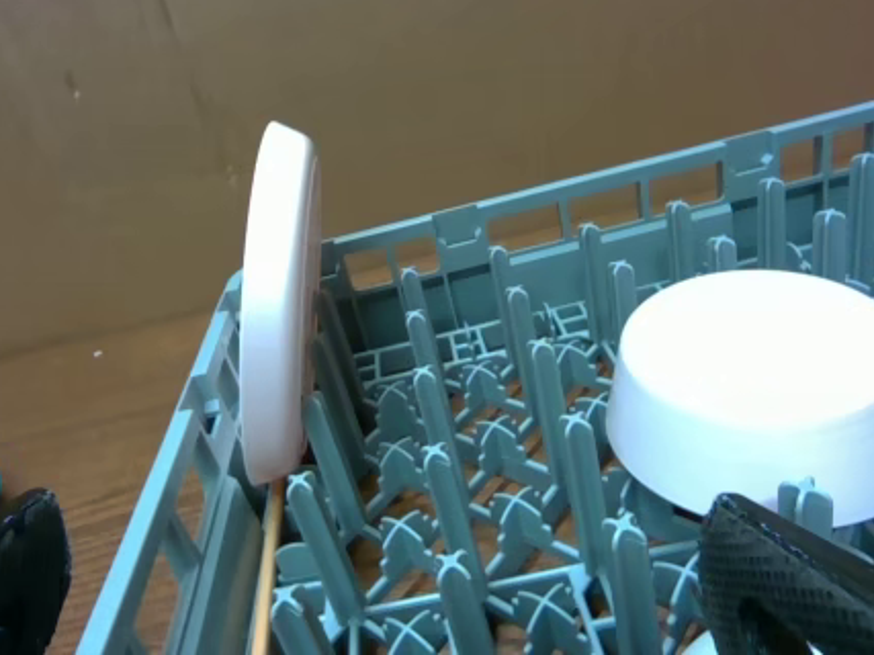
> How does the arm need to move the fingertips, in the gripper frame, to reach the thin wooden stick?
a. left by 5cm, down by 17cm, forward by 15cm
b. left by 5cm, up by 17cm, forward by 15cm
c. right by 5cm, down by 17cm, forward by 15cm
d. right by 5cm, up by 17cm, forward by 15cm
a.
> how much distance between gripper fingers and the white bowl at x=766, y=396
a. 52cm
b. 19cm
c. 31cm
b.
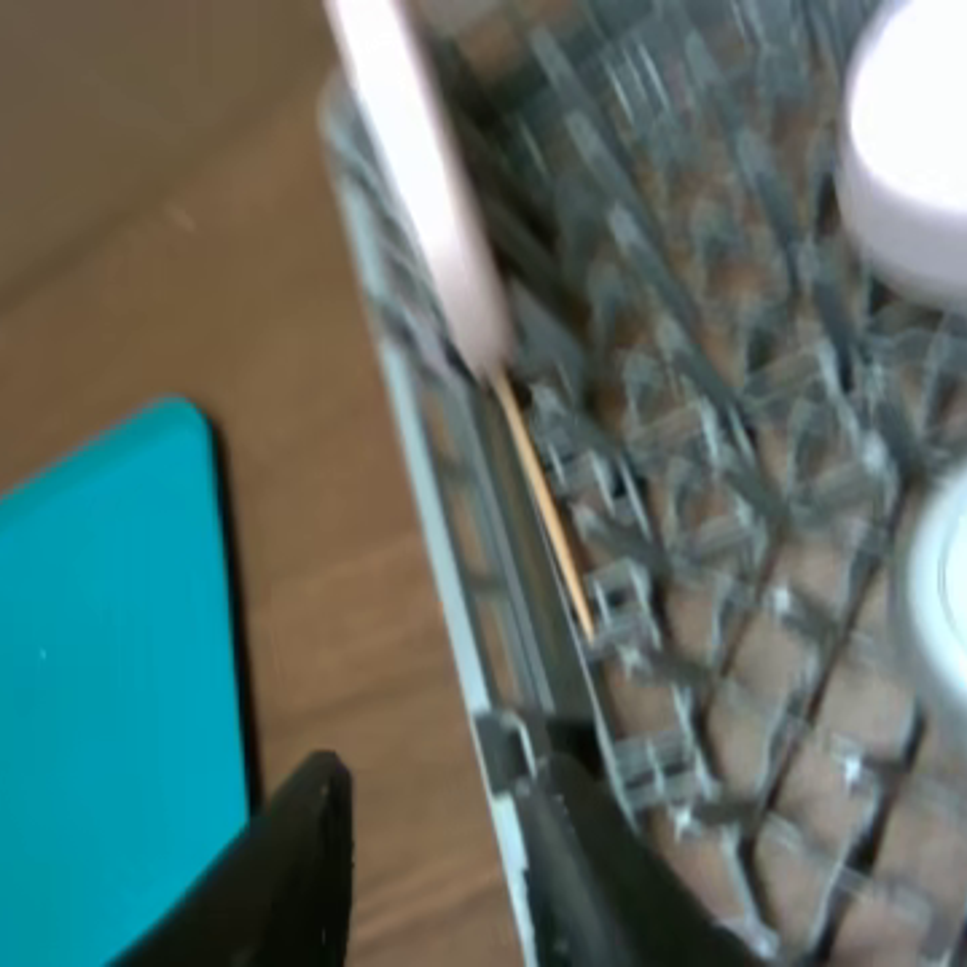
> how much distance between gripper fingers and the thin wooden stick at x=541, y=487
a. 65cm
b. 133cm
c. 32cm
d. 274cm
c.
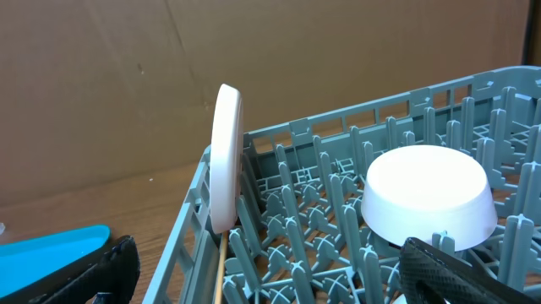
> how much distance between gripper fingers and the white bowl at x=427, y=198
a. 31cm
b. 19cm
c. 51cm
b.
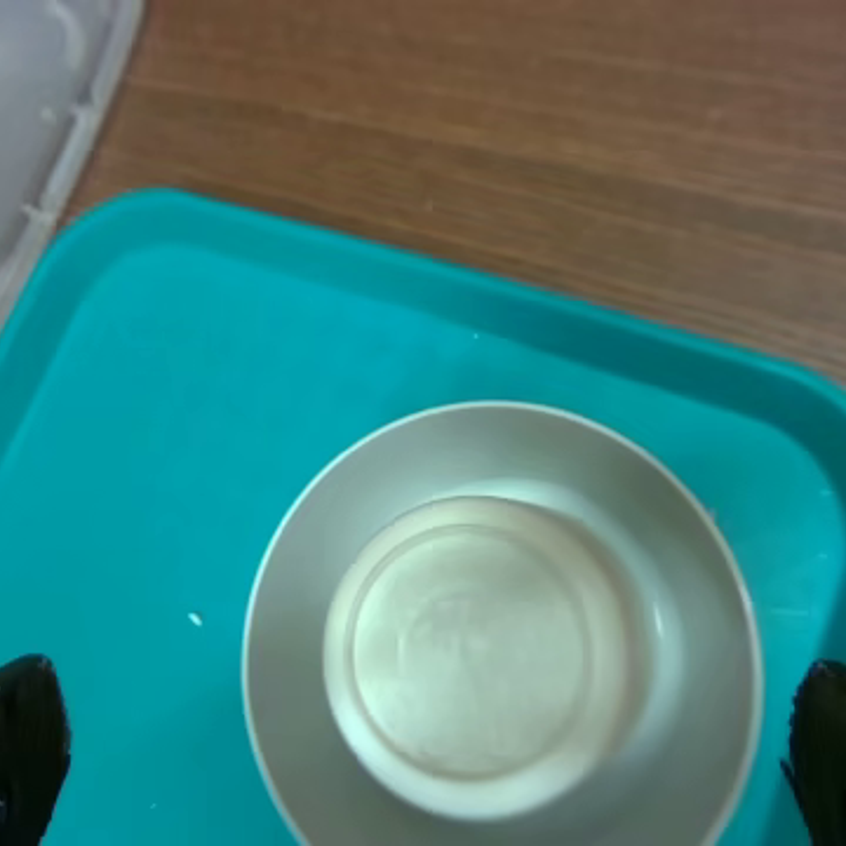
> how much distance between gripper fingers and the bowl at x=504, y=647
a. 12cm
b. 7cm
a.
